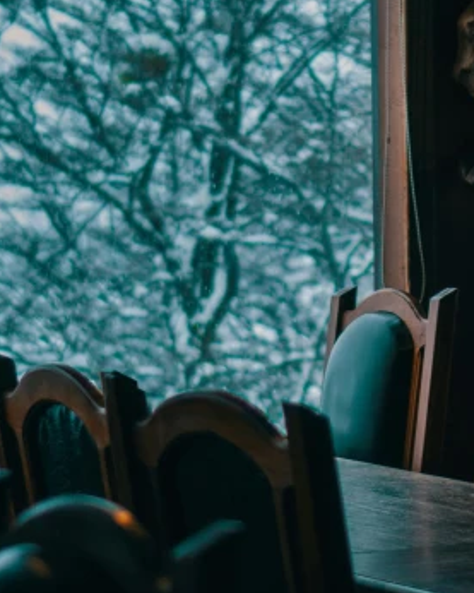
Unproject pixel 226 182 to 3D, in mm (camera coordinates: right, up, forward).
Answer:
(-27, 306, 4605)

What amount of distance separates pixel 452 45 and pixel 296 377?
98 cm

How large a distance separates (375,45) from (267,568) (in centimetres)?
291

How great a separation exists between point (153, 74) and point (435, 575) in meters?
2.68

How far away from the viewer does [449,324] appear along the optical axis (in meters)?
3.44

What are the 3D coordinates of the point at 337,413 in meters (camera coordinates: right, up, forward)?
(0.22, -0.25, 3.64)

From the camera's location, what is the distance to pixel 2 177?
4.42m

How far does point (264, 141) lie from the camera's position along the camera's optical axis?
4.63m

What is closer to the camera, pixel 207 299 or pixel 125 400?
pixel 125 400

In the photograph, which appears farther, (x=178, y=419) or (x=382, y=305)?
(x=382, y=305)

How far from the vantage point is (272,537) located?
188 cm

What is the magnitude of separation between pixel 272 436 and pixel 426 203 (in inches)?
111

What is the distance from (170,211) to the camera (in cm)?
457

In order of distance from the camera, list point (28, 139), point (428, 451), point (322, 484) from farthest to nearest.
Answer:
point (28, 139) > point (428, 451) > point (322, 484)

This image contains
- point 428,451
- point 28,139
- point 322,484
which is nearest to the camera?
point 322,484

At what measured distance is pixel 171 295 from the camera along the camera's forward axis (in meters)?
4.56

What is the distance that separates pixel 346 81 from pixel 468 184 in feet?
1.45

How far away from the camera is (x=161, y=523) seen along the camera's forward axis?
1.96 metres

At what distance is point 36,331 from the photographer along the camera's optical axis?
14.6 ft

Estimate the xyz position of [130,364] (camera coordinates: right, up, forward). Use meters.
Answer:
(-0.28, -0.18, 4.51)

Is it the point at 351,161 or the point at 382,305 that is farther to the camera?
the point at 351,161

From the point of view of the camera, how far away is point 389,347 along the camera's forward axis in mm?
3534

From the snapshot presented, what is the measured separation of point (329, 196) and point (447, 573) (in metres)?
2.63
